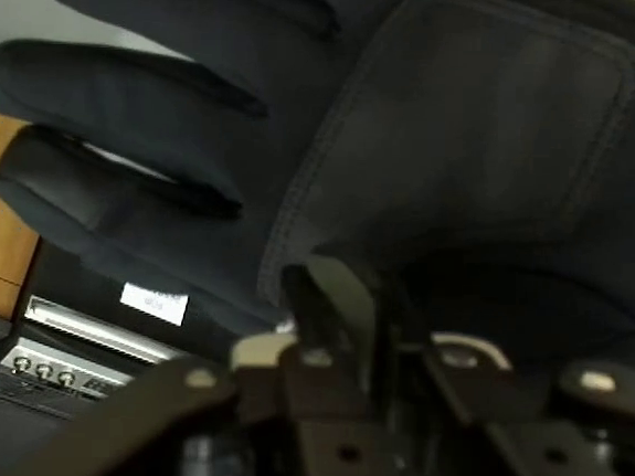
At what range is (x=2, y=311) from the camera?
238.4 cm

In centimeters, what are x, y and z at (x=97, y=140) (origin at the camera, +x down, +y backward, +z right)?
(-2.6, -20.7, -5.8)

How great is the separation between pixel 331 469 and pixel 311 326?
0.167ft

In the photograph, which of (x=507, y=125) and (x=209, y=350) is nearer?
(x=507, y=125)

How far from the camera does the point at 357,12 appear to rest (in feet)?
0.60

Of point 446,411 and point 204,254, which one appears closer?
point 446,411

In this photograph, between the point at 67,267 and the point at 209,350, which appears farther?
the point at 209,350

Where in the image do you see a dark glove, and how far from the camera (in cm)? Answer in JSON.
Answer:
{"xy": [464, 105], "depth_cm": 18.3}

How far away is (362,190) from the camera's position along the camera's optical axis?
0.616ft

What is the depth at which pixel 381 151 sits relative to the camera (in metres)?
0.19

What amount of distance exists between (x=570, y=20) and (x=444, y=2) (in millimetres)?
26

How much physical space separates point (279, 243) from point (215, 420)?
8.2 centimetres

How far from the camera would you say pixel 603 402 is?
0.12 m

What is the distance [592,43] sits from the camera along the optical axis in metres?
0.18

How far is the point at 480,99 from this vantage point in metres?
0.18

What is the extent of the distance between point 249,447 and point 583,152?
10.3 centimetres

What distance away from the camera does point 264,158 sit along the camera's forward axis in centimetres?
19.4

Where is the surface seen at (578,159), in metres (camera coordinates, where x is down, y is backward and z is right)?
(-0.017, -0.183, 0.055)
